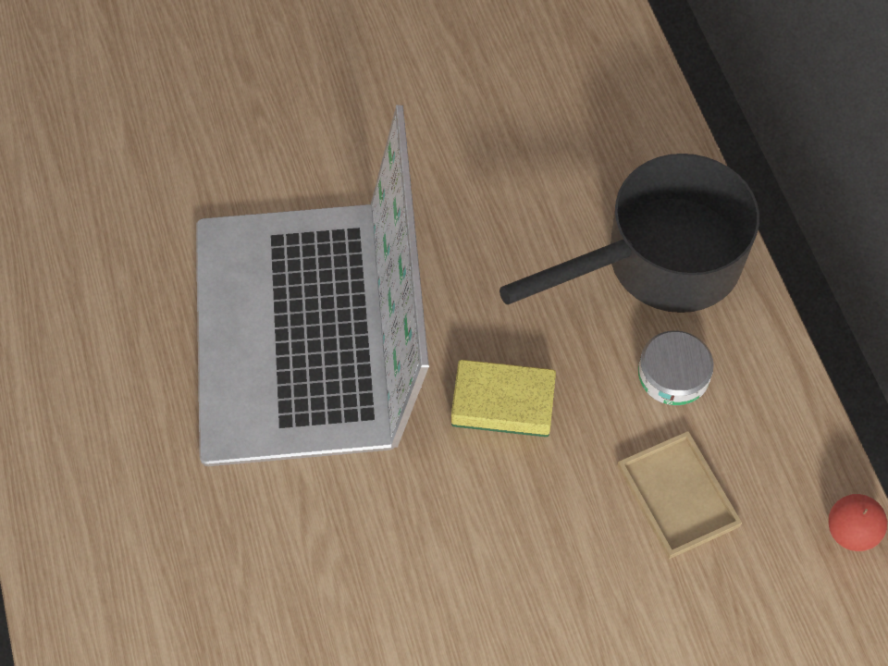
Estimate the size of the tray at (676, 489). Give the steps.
Actual size ≈ 12.6 cm
Endpoints: (653, 446), (705, 541)
Size in pixels = √((705 − 653)² + (541 − 446)²) = 108 px
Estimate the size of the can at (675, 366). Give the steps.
Actual size ≈ 8.9 cm
Endpoints: (663, 403), (687, 332)
Size in pixels = √((687 − 663)² + (403 − 332)²) = 75 px
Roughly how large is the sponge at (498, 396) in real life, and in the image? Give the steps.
Actual size ≈ 11.4 cm
Endpoints: (454, 392), (553, 403)
Size in pixels = √((553 − 454)² + (403 − 392)²) = 100 px
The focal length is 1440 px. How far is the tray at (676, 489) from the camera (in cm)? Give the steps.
Distance = focal length × actual size ÷ size in pixels = 1440 × 12.6 ÷ 108 = 168.0 cm
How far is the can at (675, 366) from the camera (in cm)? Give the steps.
Distance = focal length × actual size ÷ size in pixels = 1440 × 8.9 ÷ 75 = 170.9 cm
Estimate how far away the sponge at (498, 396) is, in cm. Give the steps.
Distance = focal length × actual size ÷ size in pixels = 1440 × 11.4 ÷ 100 = 164.2 cm
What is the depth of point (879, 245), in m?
2.291
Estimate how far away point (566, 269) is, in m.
1.649
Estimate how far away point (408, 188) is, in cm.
158.4
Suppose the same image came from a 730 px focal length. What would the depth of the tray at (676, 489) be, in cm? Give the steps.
Distance = focal length × actual size ÷ size in pixels = 730 × 12.6 ÷ 108 = 85.2 cm
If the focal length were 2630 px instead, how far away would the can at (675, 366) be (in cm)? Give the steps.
Distance = focal length × actual size ÷ size in pixels = 2630 × 8.9 ÷ 75 = 312.1 cm
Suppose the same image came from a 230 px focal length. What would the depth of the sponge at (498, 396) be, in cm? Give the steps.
Distance = focal length × actual size ÷ size in pixels = 230 × 11.4 ÷ 100 = 26.2 cm
